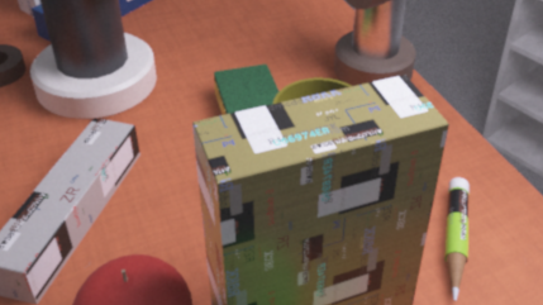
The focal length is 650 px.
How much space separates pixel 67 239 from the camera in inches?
22.15

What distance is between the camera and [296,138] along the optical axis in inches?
15.22

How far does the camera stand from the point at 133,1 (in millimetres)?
869

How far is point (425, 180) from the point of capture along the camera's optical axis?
1.390ft

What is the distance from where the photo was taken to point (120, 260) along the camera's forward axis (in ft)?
1.571

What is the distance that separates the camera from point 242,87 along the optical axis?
697 mm

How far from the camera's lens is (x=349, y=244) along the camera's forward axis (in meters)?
0.439

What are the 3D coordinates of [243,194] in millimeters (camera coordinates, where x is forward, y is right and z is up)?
(373, -15, -23)

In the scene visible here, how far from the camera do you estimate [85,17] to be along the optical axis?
25.76 inches

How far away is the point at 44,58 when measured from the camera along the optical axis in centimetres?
73.1
